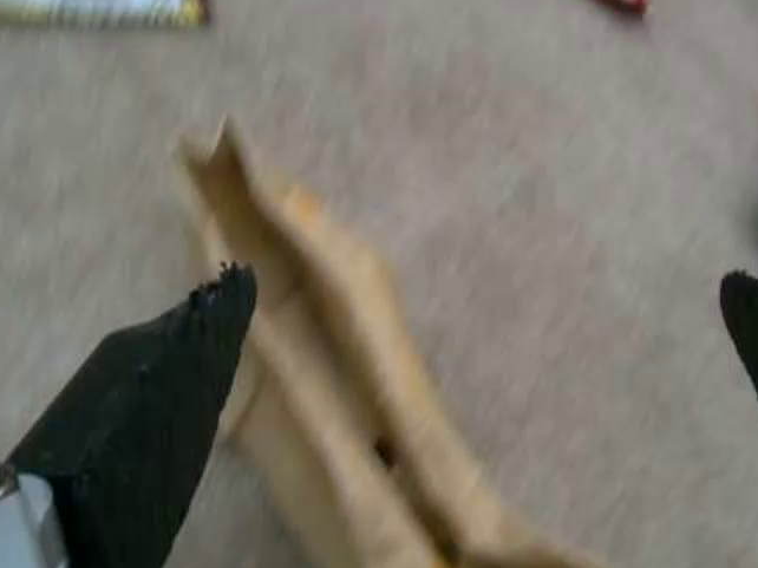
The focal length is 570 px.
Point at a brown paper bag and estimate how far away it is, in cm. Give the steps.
Position in the image: (373, 395)
Edge pixels: (268, 491), (429, 374)
Span in pixels = sqrt((429 - 268)**2 + (491 - 374)**2) = 199 px
Physical span ~ 7.1 cm
Distance from the camera = focal length * physical span / span in pixels = 570 * 7.1 / 199 = 20.3 cm
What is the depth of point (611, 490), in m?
0.297
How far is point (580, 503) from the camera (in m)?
0.284
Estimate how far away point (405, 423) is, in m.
0.197
